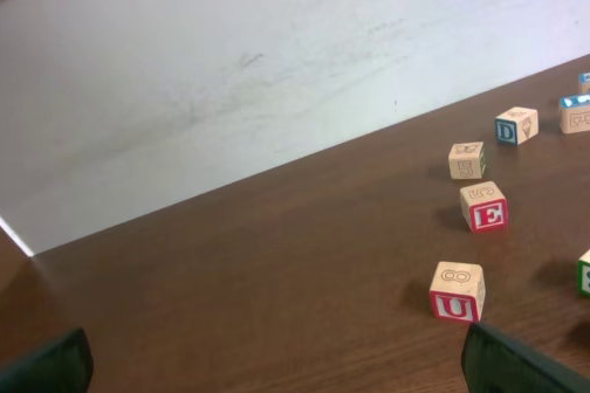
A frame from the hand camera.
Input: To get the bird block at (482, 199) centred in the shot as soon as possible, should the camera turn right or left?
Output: right
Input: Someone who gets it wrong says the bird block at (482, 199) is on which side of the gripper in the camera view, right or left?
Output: left
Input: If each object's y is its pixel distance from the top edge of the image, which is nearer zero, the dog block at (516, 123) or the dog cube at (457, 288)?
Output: the dog block
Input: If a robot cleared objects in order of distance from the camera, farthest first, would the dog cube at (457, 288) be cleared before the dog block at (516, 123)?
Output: no
